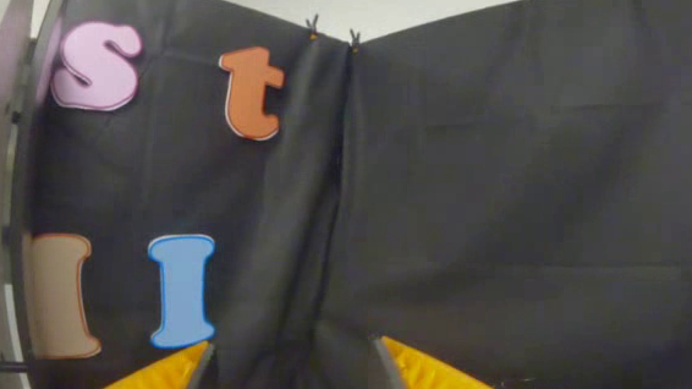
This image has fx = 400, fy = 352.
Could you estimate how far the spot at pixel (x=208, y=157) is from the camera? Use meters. Its depth is about 0.824 m.
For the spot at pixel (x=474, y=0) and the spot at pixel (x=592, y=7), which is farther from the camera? That's the spot at pixel (x=474, y=0).
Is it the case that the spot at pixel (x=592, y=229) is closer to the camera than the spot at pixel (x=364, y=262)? yes
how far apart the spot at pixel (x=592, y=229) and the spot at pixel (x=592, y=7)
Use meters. Looks like 0.608 m.
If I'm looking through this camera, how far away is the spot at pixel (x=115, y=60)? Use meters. Roughly 0.683 m.
